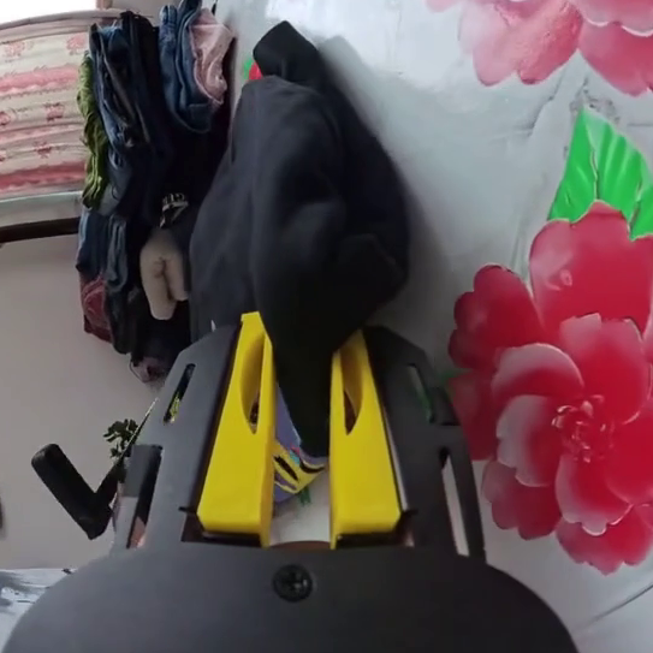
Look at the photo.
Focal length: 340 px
Input: What depth would a depth sensor at the camera report for pixel (390, 113)? (Unit: mm)
Output: 194 millimetres
Input: distance camera pixel (379, 36)
(Unit: mm)
Output: 184 millimetres
Input: Which has the larger depth value, pixel (515, 218) or pixel (419, 274)?
Output: Pixel (419, 274)
Input: How much distance separates the camera from pixel (545, 108)? (Unit: mm)
Output: 110 millimetres
Input: Tell me if pixel (571, 241) is farther away than pixel (515, 280). Return a boolean.
Output: False
